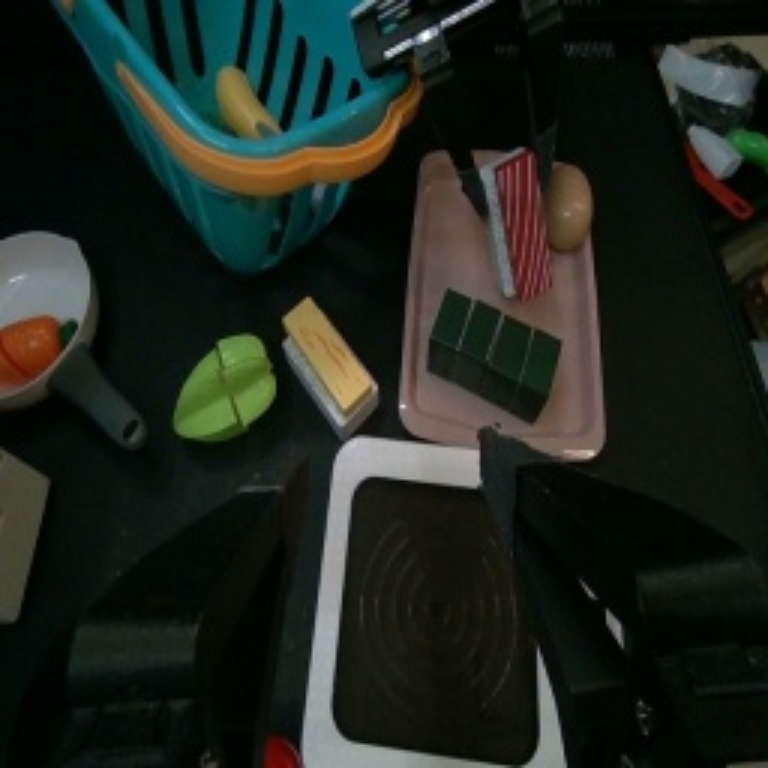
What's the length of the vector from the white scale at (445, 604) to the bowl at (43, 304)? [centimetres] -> 35.1
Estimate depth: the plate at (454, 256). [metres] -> 0.386
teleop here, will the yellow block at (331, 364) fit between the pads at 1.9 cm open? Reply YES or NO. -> NO
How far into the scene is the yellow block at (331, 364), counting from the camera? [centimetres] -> 31.8
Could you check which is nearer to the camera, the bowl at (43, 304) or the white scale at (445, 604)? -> white scale
